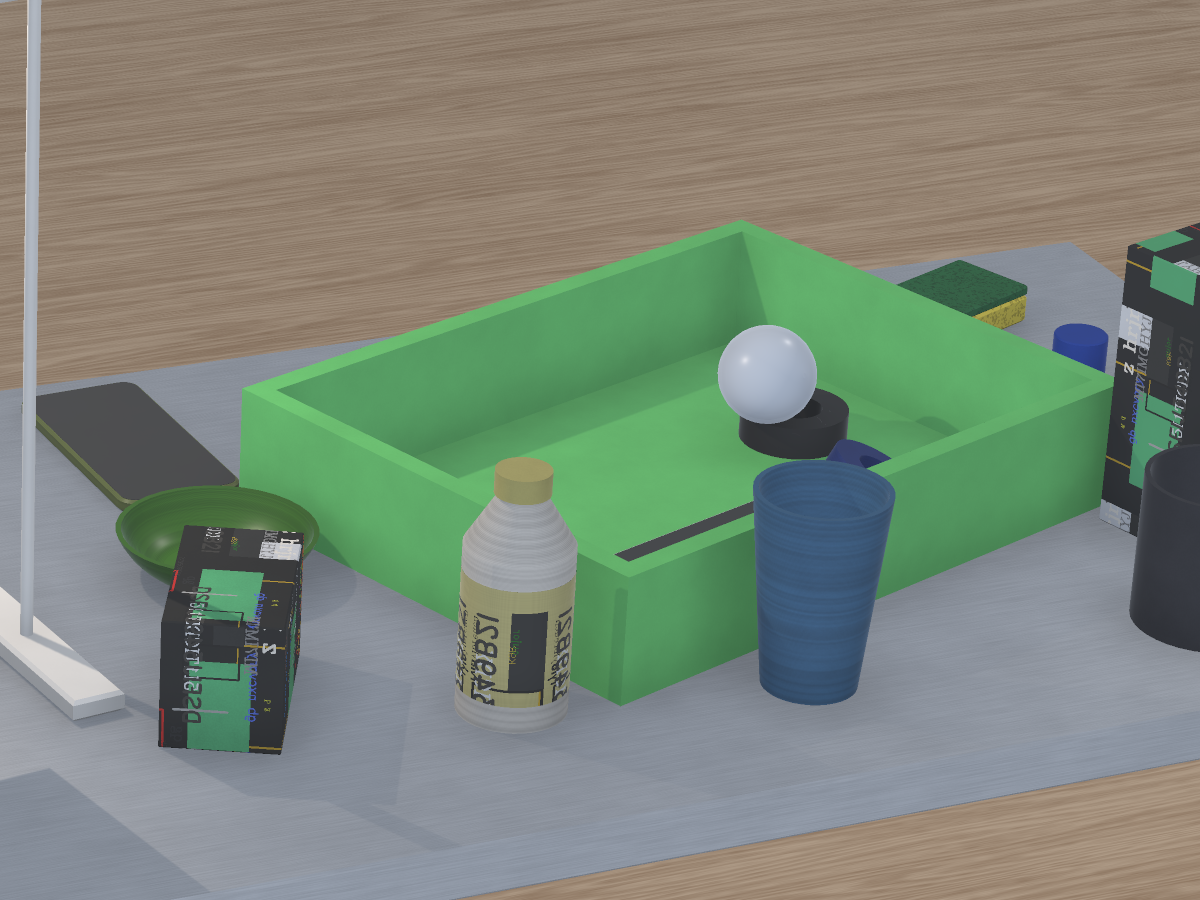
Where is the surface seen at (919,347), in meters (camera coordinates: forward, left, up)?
(3.097, -0.186, 0.060)

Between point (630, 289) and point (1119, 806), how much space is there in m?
1.161

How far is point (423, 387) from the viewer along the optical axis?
3.019 meters

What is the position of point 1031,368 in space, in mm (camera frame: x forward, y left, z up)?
(3038, -246, 47)

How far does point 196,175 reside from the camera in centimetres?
522.8

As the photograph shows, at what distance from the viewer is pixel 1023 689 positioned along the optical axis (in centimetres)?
281.8

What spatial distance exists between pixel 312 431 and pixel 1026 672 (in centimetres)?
41.0

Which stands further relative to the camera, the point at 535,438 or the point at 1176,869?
the point at 1176,869

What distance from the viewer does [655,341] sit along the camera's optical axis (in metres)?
3.154

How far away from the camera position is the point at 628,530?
296.1 centimetres

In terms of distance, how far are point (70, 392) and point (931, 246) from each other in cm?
219.3

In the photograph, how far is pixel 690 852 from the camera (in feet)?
8.834

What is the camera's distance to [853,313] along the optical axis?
10.265ft

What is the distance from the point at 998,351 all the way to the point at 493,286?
6.542ft

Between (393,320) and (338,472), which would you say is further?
(393,320)

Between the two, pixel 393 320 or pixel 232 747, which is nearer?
pixel 232 747

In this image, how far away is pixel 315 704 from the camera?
9.047ft
